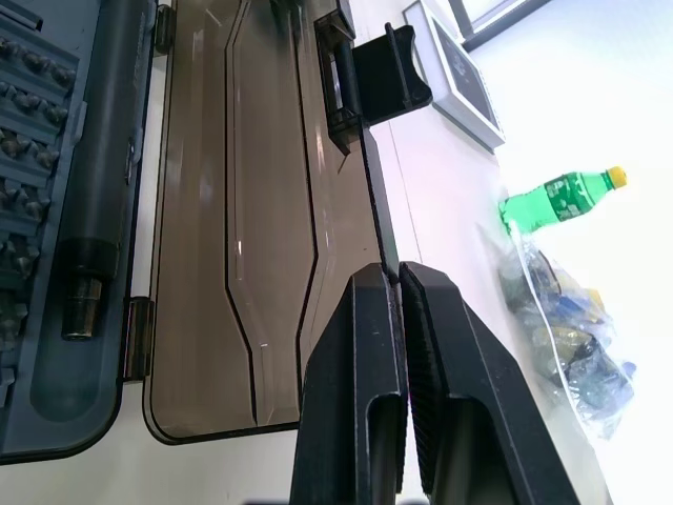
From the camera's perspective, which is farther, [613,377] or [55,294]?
[613,377]

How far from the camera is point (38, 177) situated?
0.141 m

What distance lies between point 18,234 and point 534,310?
481mm

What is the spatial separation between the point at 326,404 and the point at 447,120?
0.599 meters

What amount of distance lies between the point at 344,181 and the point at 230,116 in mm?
70

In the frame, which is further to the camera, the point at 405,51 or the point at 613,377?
the point at 613,377

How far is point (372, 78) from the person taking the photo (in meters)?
0.126

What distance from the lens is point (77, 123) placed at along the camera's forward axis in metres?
0.156

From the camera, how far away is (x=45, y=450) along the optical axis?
0.116m

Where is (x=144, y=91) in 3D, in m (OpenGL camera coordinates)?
(-0.085, 0.073, -0.187)

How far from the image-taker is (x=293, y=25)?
14.7cm

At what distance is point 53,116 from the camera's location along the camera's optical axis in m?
0.152

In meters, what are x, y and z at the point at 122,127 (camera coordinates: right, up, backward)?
(-0.084, 0.050, -0.165)

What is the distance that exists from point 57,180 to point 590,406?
20.03 inches

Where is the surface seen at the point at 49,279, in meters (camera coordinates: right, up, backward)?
(-0.091, -0.009, -0.132)

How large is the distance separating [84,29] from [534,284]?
1.545ft

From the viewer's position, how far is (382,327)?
70 millimetres

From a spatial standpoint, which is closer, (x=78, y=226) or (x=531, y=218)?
(x=78, y=226)

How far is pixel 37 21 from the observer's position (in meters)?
0.164

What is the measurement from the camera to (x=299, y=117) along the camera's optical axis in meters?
0.137

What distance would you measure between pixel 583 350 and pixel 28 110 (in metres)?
0.516
